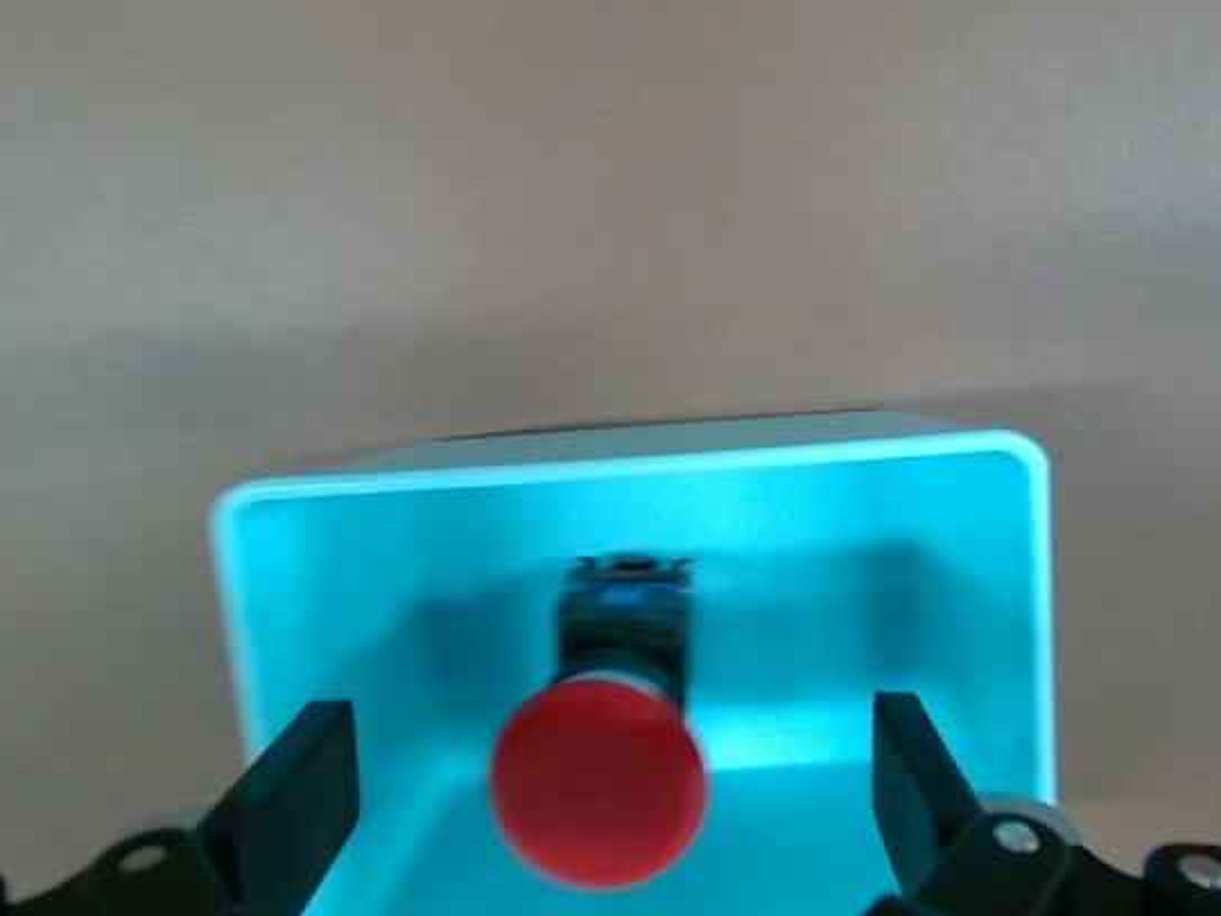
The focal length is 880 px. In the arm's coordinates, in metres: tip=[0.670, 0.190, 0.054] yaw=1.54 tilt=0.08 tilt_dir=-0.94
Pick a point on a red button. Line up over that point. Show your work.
Red button: at (600, 785)
Spot straight below the gripper: (619, 716)
Error right in the image ≈ 0.000 m
Error up in the image ≈ -0.001 m
Image right, in the arm's axes = (cos(yaw), sin(yaw)) = (cos(1.54), sin(1.54)) = (0.031, 1.000)
Image up, in the arm's axes = (-sin(yaw), cos(yaw)) = (-1.000, 0.031)
Move = error right · image right + error up · image up = 0.000 · (0.031, 1.000) + (-0.001) · (-1.000, 0.031) = (0.001, 0.000) m
New position = tip + move = (0.670, 0.190) + (0.001, 0.000) = (0.671, 0.190) m
Length of the move = √(0.001² + 0.000²) = 0.001 m
Lined up before the move (within 0.02 m)? 0.001 < 0.02, so yes
